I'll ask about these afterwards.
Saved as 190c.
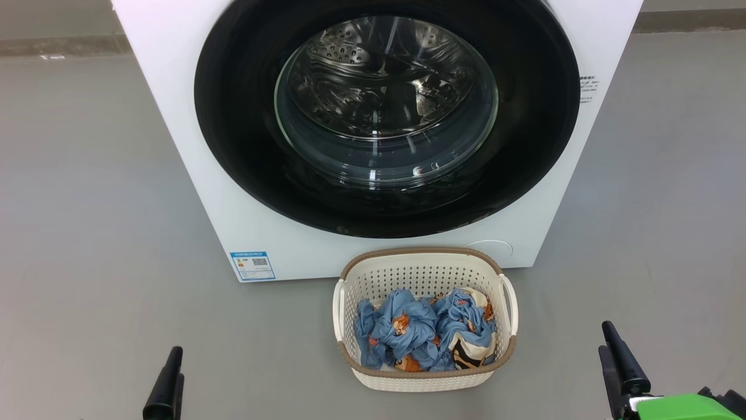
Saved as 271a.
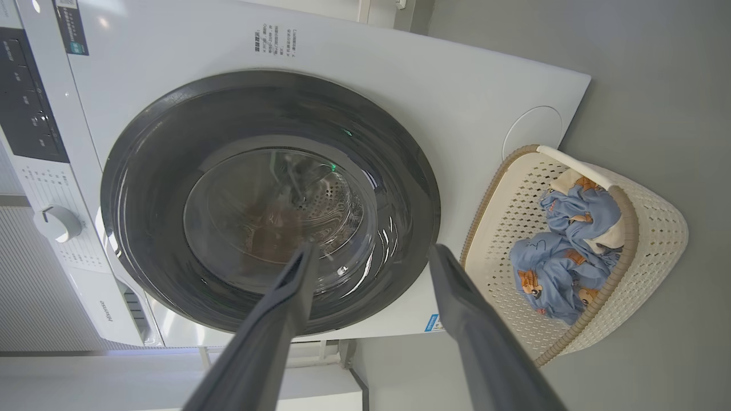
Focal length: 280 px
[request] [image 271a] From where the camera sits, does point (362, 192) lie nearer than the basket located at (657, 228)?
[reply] no
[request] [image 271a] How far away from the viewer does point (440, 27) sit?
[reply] around 36.8 inches
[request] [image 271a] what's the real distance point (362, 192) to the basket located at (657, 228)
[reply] around 13.5 inches
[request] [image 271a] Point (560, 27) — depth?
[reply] around 19.3 inches
